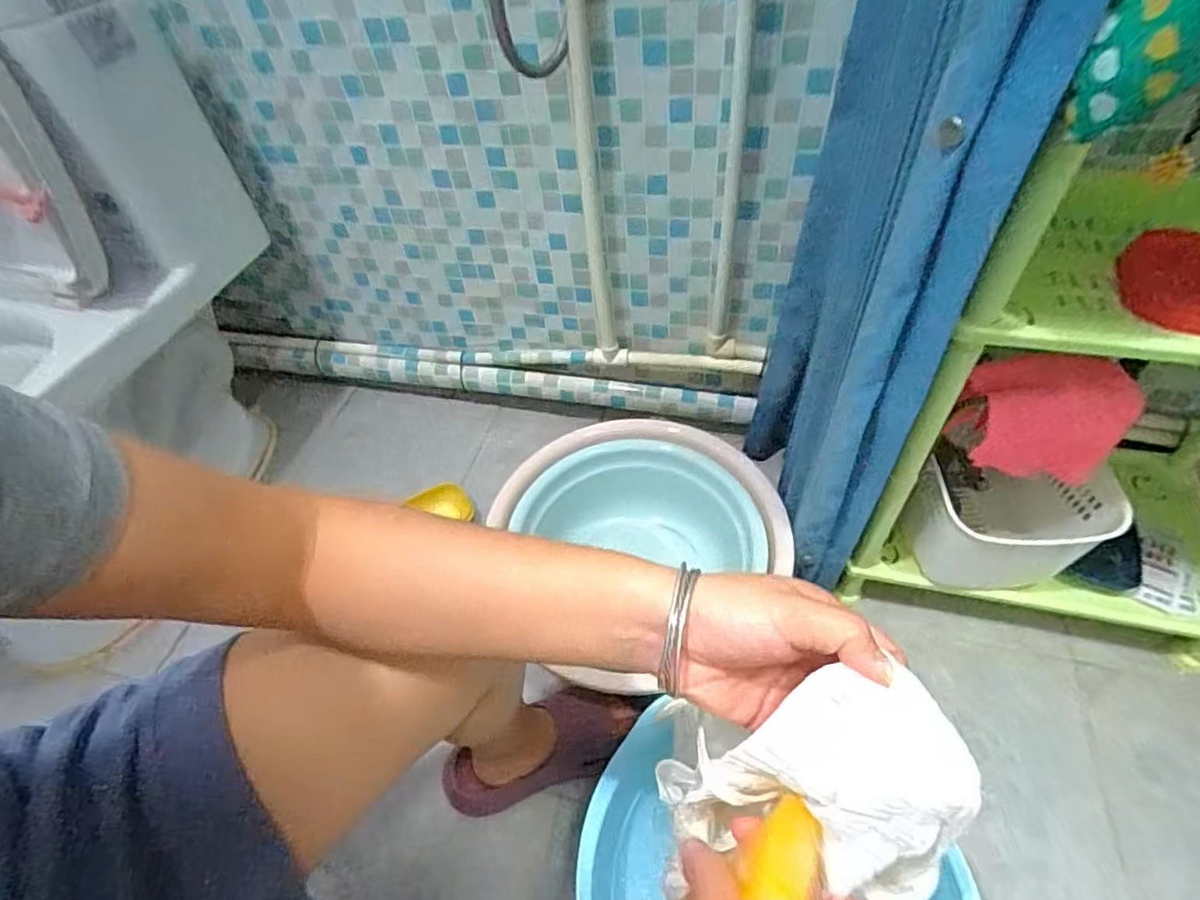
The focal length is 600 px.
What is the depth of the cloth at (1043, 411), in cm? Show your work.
Endpoints: (957, 400), (1134, 424)
True size ≈ 19.3 cm
Size in pixels = √((1134 - 957)² + (424 - 400)²) = 179 px
Distance from the camera = focal length × true size / size in pixels = 600 × 19.3 / 179 = 64.7 cm
